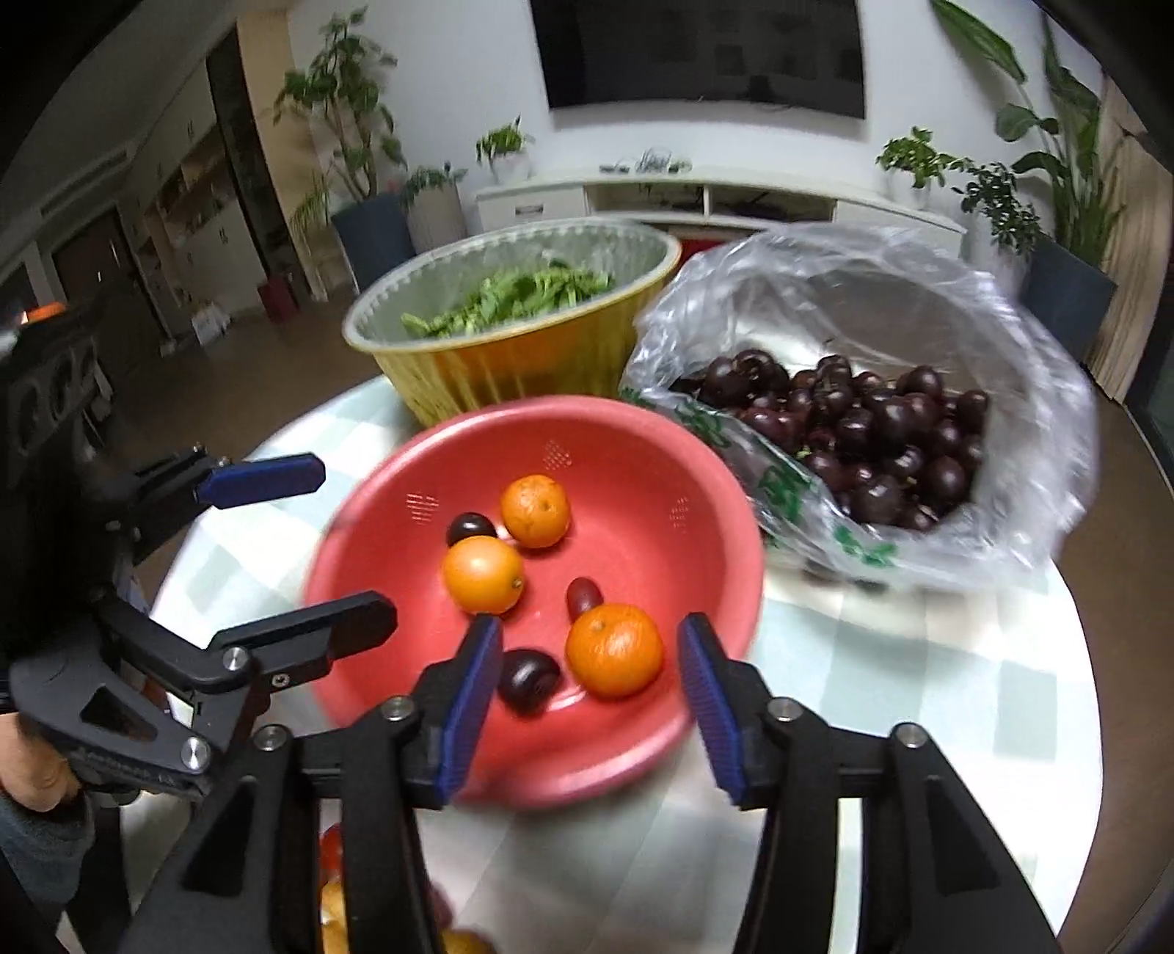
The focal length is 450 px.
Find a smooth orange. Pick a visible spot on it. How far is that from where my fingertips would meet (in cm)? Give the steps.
Where the fingertips would meet: pixel (592, 633), depth ≈ 12.9 cm
Smooth orange: pixel (483, 574), depth ≈ 19.6 cm
Ahead = object depth − fingertip depth = 19.6 − 12.9 = 6.7 cm
Right of the fingertips ≈ -4.8 cm
Down from the fingertips ≈ -0.7 cm
Distance = √(ahead² + right² + down²) = √(6.7² + (-4.8)² + (-0.7)²) = 8.3 cm
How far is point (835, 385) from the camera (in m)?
0.243
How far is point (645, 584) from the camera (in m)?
0.215
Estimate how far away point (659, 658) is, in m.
0.168
